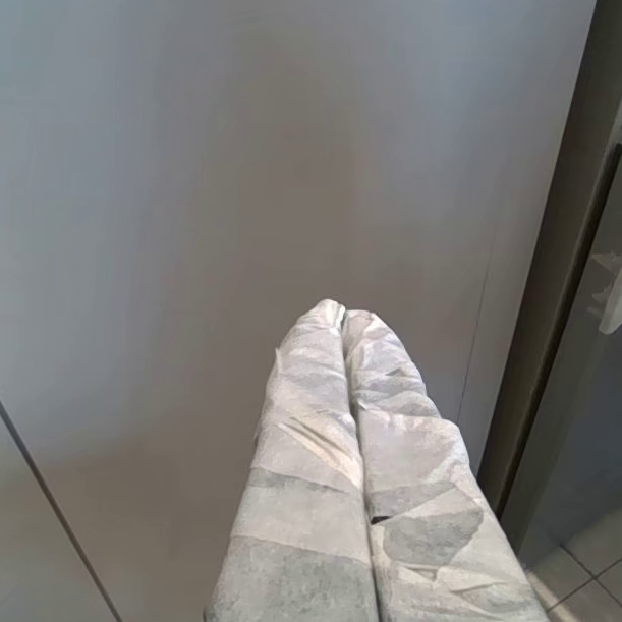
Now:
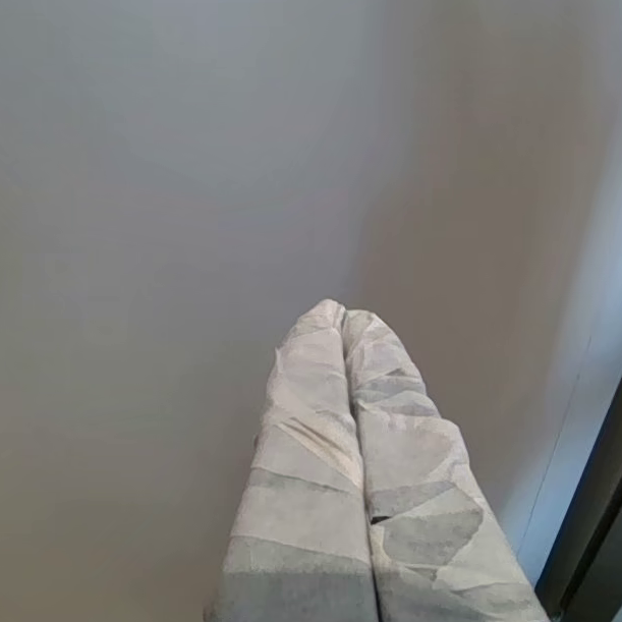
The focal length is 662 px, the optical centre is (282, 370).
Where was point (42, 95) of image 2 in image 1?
[148, 141]
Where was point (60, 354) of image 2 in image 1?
[140, 278]
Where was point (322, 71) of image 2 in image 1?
[287, 127]
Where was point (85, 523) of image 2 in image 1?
[140, 393]
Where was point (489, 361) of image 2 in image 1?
[404, 309]
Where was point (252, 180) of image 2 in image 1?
[248, 184]
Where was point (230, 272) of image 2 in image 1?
[235, 236]
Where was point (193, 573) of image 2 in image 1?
[203, 445]
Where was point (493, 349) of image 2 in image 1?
[406, 300]
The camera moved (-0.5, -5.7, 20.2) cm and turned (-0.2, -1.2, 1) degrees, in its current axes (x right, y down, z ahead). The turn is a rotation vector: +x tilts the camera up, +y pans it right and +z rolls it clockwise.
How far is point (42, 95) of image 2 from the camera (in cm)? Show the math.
Match in image 1: (148, 141)
Lens distortion: small
Corrected for the turn = (148, 141) rotated by (0.2, 1.2, -1) degrees = (158, 142)
Disparity in x = 158 − 42 = 116 px
Pixels from centre = 158 − 282 = -124 px
Depth = (focal length × move right − pixels from centre × move ahead) / disparity = (662 × (-0.5) − (-124) × 20.2) / 116 = (-331 − (-2504.8)) / 116 = 2173.8 / 116 = 18.7 cm
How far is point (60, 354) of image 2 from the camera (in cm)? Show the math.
Match in image 1: (140, 278)
Lens distortion: small
Corrected for the turn = (140, 278) rotated by (0.2, 1.2, -1) degrees = (153, 278)
Disparity in x = 153 − 60 = 93 px
Pixels from centre = 153 − 282 = -129 px
Depth = (focal length × move right − pixels from centre × move ahead) / disparity = (662 × (-0.5) − (-129) × 20.2) / 93 = (-331 − (-2605.8)) / 93 = 2274.8 / 93 = 24.5 cm
